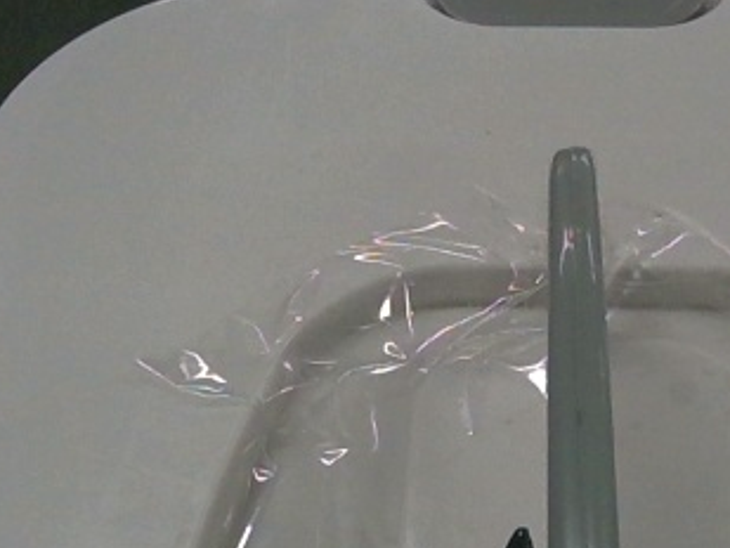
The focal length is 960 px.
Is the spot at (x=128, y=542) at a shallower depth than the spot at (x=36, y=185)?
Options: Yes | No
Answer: Yes
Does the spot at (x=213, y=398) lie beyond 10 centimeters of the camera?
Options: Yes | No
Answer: Yes
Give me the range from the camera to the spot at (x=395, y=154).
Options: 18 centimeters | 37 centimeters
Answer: 18 centimeters
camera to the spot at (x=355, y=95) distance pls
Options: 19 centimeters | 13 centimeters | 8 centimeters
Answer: 19 centimeters
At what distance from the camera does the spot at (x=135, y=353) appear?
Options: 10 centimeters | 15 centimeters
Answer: 15 centimeters
